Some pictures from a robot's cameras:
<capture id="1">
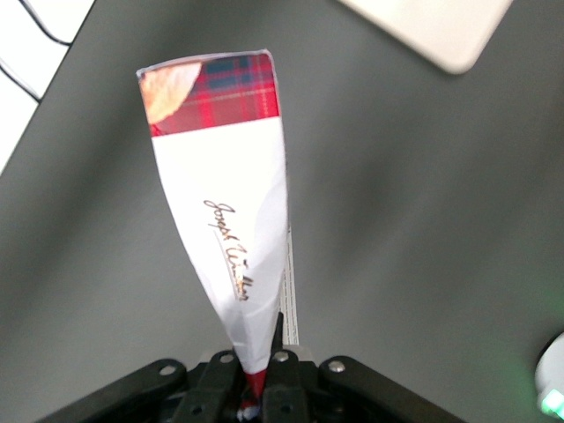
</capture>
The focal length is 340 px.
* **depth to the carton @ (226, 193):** 11.3 cm
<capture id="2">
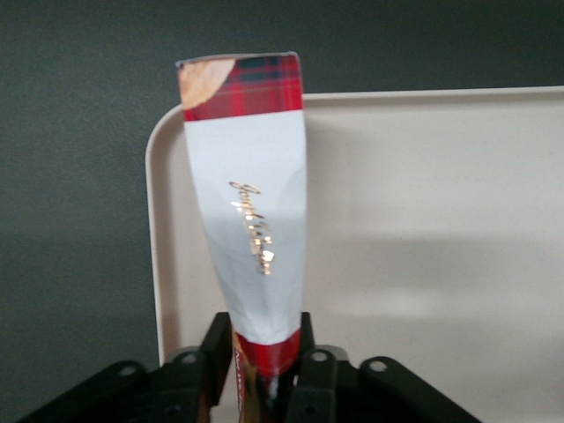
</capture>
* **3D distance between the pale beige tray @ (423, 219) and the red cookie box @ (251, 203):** 14.1 cm
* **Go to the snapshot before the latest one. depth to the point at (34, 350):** 56.4 cm
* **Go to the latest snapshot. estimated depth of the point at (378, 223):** 20.2 cm
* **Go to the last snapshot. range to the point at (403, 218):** 20.2 cm
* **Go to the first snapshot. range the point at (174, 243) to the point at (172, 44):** 29.9 cm
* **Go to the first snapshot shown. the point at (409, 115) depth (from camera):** 53.1 cm
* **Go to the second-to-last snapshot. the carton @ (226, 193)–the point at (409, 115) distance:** 49.3 cm
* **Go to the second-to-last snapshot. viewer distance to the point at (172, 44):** 49.5 cm
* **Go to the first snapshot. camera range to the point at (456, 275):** 58.4 cm
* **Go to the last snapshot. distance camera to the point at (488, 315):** 20.8 cm
